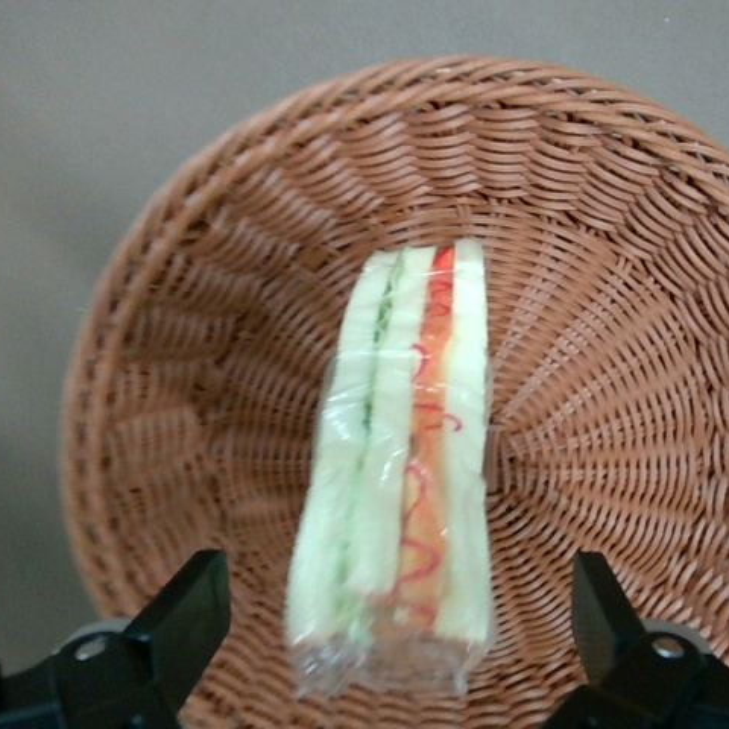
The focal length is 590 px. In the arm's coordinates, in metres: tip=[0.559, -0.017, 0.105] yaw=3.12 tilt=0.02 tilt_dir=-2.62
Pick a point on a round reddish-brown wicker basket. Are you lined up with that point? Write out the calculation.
Round reddish-brown wicker basket: pixel (688, 245)
Where the gripper would land: (405, 560)
Error right in the picture ≈ 0.105 m
Error up in the picture ≈ 0.089 m
Picture right, in the arm's axes = (cos(yaw), sin(yaw)) = (cos(3.12), sin(3.12)) = (-1.000, 0.022)
Picture up, in the arm's axes = (-sin(yaw), cos(yaw)) = (-0.022, -1.000)
Move = error right × picture right + error up × picture up = 0.105 × (-1.000, 0.022) + 0.089 × (-0.022, -1.000) = (-0.107, -0.087) m
Target = tip + move = (0.559, -0.017) + (-0.107, -0.087) = (0.452, -0.104) m
Distance to move = √((-0.107)² + (-0.087)²) = 0.138 m
Lined up (within 0.02 m)? 0.138 ≥ 0.02, so no
